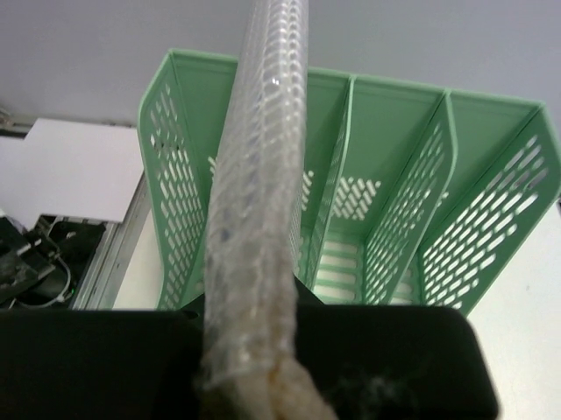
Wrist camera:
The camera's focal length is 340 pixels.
Prompt: Calculate the distance from pixel (154, 241) to pixel (536, 37). Use m. No need to be exact. Return JSON.
Response: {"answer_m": 0.57}

Prompt: Compute the norm of the vector from the white padded sheet seen at (259, 175) to the green rack seen at (394, 220). Use m. No need to be exact. Return JSON.
Response: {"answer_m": 0.33}

Prompt: Figure out whether pixel (153, 31) or the green rack seen at (394, 220) is nearer the camera. Return JSON.
Response: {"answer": "green rack seen at (394, 220)"}

Prompt: Any idea how far pixel (334, 241) is from pixel (459, 245), in m? No need to be exact. Return JSON.
Response: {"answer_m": 0.17}

Prompt: Is pixel (536, 37) farther from the camera than the white padded sheet seen at (259, 175), or is it the other way around? Return JSON.
Response: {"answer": "pixel (536, 37)"}

